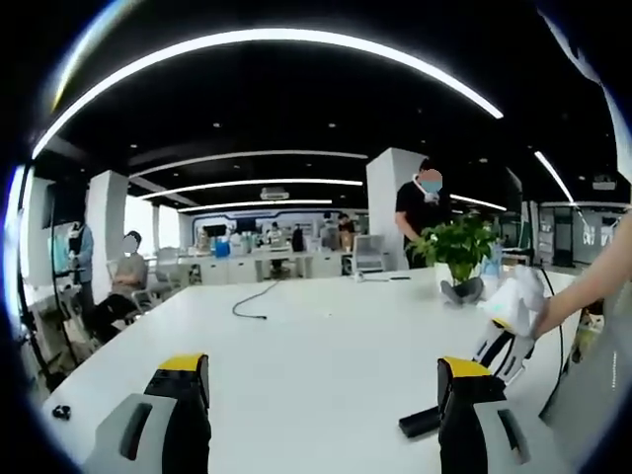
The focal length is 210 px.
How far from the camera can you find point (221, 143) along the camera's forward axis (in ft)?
8.49

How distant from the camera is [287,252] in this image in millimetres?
3280

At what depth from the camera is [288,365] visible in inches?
14.28

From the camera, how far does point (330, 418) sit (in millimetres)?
225

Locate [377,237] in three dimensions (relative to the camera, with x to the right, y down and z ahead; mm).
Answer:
(714, -245, 2850)

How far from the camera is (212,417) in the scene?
200 mm

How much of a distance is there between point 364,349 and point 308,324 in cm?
20.1

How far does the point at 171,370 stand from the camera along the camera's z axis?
69mm

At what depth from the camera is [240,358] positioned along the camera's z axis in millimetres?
375

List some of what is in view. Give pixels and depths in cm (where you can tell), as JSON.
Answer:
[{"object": "cable", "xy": [254, 296]}, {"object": "plant", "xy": [457, 243], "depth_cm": 65.6}]

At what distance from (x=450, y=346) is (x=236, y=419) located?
0.43m

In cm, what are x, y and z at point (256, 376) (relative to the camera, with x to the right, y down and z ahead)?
(-12.8, 22.2, 32.0)

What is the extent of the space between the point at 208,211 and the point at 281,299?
16.775 feet

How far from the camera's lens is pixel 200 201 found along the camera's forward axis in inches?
183.83

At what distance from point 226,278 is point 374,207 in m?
2.72

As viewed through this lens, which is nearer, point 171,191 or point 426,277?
point 426,277

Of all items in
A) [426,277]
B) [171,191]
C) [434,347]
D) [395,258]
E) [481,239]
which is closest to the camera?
[434,347]

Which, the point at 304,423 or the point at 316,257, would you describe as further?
the point at 316,257
